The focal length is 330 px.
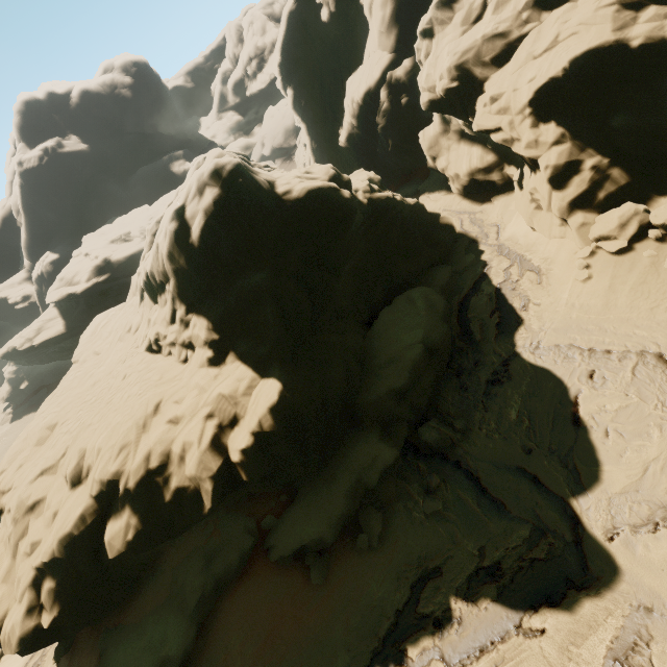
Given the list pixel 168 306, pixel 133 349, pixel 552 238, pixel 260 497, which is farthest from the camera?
pixel 133 349

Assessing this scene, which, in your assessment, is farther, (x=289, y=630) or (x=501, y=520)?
(x=289, y=630)

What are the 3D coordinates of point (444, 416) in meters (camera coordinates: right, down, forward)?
(4.14, 3.09, 12.45)

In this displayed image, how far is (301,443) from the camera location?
10742 mm

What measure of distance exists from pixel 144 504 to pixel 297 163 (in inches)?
2181

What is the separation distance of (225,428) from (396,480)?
19.6 ft

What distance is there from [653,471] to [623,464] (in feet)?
1.85

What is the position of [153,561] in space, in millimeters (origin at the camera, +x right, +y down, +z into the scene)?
(-6995, 8861, 12977)

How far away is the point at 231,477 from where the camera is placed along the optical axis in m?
10.3

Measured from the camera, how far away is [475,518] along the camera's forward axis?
9.56m

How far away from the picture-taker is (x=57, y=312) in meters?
43.8

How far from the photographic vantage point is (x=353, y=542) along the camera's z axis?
1072 centimetres

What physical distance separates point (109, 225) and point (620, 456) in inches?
2759

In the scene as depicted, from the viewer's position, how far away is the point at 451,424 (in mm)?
12094

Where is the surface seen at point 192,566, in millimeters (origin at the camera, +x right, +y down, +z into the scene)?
(-4992, 8234, 11789)

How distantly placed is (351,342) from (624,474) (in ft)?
30.4

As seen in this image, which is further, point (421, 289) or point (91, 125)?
point (91, 125)

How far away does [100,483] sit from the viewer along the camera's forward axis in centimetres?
1103

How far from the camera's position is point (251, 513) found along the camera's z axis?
39.6ft

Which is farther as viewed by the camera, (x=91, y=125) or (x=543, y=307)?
(x=91, y=125)

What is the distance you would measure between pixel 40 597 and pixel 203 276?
1282 cm

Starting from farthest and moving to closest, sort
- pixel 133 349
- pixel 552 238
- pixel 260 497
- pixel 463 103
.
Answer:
pixel 463 103 → pixel 133 349 → pixel 552 238 → pixel 260 497

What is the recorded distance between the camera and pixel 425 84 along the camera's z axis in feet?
60.7
